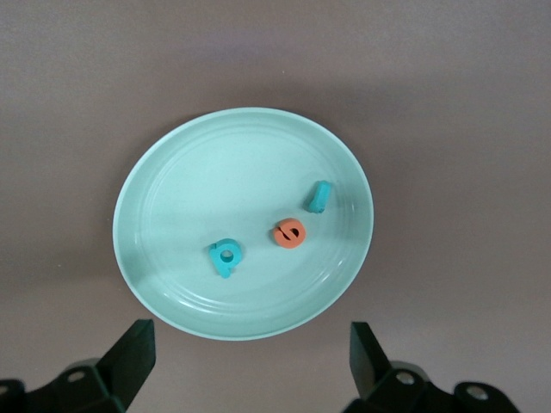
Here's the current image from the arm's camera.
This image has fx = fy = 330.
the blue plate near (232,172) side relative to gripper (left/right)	left
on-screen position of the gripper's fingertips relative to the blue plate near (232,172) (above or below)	below
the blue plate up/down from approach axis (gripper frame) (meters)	up 0.076
